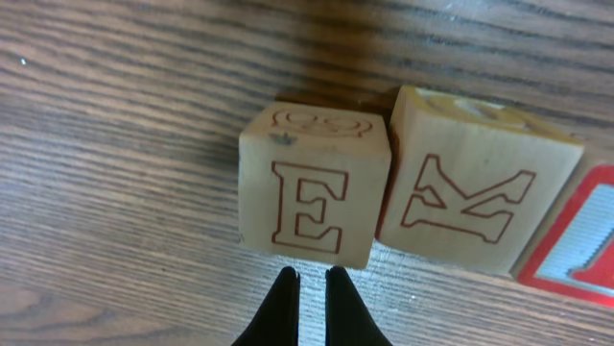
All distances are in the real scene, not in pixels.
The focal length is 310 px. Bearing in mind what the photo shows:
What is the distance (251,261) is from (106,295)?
0.243ft

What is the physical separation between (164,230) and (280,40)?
3.12 inches

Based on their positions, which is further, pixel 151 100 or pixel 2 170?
pixel 2 170

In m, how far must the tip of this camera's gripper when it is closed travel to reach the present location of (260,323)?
0.034

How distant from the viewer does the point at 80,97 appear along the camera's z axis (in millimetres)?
97

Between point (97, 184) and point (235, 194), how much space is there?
2.04 inches

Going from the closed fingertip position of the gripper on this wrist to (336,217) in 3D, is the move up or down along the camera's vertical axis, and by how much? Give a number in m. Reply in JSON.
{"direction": "up", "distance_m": 0.025}

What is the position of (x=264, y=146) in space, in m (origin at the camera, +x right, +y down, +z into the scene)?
(-0.009, -0.005, 0.061)

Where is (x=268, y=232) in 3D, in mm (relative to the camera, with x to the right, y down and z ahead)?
(-9, 13, 69)

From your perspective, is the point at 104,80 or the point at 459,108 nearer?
the point at 459,108

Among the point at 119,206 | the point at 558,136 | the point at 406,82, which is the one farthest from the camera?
the point at 119,206

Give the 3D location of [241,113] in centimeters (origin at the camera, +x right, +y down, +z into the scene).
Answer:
(-2.0, -1.7, 9.1)

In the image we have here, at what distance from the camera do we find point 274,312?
0.067 m

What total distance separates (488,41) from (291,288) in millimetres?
77

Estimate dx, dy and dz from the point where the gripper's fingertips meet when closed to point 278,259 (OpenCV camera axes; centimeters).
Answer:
(-1.0, -0.3, 1.7)

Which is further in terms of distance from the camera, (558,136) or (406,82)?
(406,82)

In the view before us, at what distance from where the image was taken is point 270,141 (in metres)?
0.060

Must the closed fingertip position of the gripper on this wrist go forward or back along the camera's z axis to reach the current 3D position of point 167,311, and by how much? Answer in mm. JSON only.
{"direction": "forward", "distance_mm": 39}

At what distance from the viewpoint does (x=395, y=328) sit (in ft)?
0.389

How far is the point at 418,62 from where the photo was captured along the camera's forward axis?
78mm

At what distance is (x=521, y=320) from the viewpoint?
0.354 ft

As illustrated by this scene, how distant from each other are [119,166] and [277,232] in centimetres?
7.0

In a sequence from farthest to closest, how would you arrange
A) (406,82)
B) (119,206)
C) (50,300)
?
(50,300) → (119,206) → (406,82)

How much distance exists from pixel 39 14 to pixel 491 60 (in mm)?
123

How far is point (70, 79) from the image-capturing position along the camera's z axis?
0.310 ft

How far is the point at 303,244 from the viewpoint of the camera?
0.227 ft

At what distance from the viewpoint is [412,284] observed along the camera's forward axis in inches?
4.26
